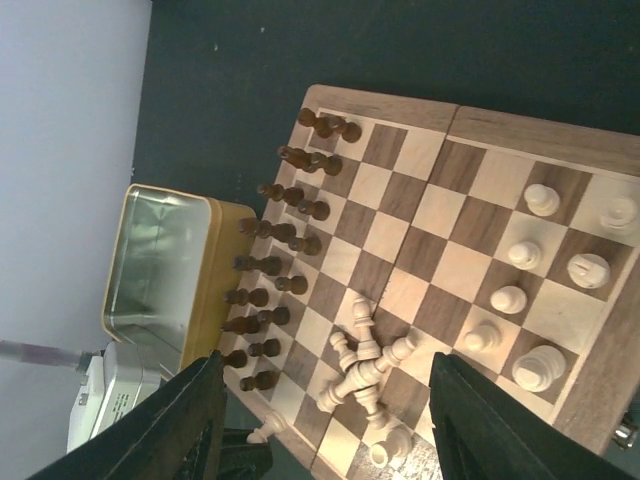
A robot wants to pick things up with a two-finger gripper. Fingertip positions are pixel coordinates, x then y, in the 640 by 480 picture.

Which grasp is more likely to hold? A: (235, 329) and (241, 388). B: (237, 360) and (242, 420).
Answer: A

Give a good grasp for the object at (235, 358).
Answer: [[236, 339], [244, 376]]

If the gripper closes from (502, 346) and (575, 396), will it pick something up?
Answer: Yes

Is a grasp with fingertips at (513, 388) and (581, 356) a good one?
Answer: Yes

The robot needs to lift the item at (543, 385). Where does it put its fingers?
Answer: [[511, 383], [575, 349]]

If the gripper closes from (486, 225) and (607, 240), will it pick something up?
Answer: No

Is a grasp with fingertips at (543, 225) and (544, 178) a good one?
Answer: Yes

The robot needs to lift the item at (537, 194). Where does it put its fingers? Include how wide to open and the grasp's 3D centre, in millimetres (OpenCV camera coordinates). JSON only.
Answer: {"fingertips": [[541, 174], [546, 230]], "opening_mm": 32, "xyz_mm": [126, -21, 214]}

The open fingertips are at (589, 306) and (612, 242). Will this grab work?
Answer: Yes

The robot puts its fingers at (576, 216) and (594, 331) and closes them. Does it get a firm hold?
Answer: Yes

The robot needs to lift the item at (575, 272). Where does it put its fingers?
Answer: [[563, 299], [620, 244]]

